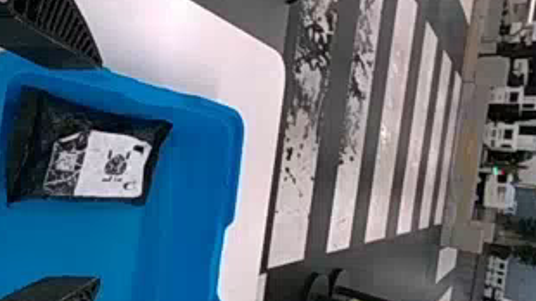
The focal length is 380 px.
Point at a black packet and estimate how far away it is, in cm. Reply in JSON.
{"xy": [83, 151], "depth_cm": 29.1}
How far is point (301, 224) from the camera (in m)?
2.28
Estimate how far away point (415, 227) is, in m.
4.53
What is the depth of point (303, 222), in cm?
228.7
